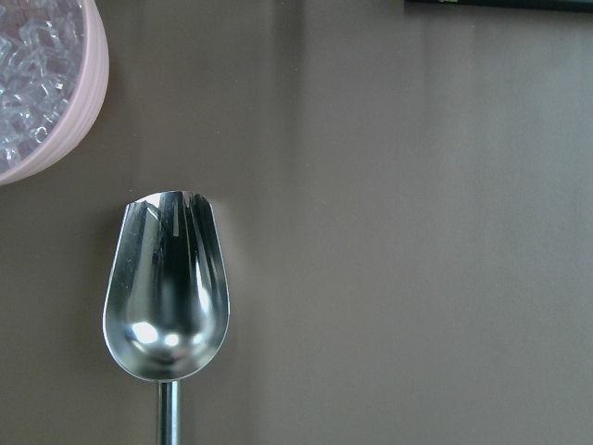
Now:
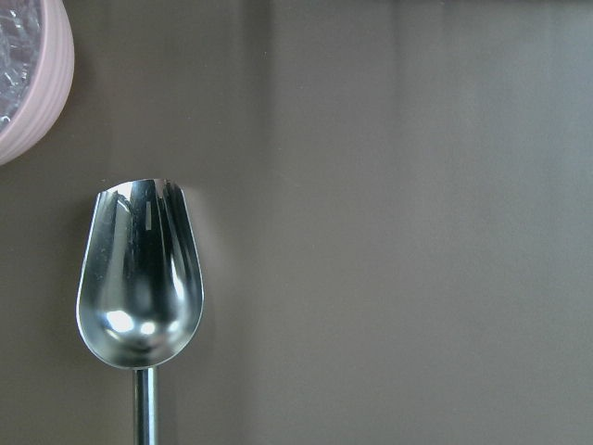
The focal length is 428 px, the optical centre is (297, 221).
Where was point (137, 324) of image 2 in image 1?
[161, 335]
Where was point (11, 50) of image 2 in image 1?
[47, 61]
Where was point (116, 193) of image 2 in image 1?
[144, 204]
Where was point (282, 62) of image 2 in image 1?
[312, 79]
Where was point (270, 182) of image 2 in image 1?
[296, 197]
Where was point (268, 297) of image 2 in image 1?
[290, 311]
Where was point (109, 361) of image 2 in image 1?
[134, 372]
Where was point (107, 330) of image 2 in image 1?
[133, 341]
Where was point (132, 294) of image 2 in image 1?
[157, 305]
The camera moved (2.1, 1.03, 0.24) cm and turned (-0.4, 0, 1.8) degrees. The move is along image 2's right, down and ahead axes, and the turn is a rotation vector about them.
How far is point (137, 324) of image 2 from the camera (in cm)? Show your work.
Match in image 1: (161, 335)
Lens distortion: small
Without the rotation = (161, 335) rotated by (0.4, 0, -1.8) degrees = (165, 336)
Shift in x = 165 - 137 = 28 px
Pixels from centre = 165 - 297 = -132 px
Depth = (focal length * move right - pixels from centre * move ahead) / shift = (428 * 2.1 - (-132) * 0.24) / 28 = (898.8 - (-31.68)) / 28 = 930.48 / 28 = 33.2 cm
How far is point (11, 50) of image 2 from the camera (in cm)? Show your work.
Match in image 1: (47, 61)
Lens distortion: small
Without the rotation = (47, 61) rotated by (0.4, 0, -1.8) degrees = (41, 66)
Shift in x = 41 - 11 = 30 px
Pixels from centre = 41 - 297 = -256 px
Depth = (focal length * move right - pixels from centre * move ahead) / shift = (428 * 2.1 - (-256) * 0.24) / 30 = (898.8 - (-61.44)) / 30 = 960.24 / 30 = 32.0 cm
